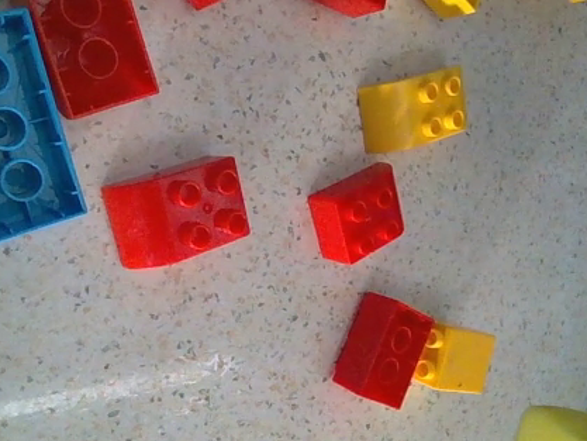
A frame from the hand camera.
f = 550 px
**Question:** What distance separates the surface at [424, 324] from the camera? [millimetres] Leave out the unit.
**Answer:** 276

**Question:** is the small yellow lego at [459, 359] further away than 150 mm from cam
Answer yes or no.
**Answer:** Yes

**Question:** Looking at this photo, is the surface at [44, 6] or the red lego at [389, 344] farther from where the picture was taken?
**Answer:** red lego at [389, 344]

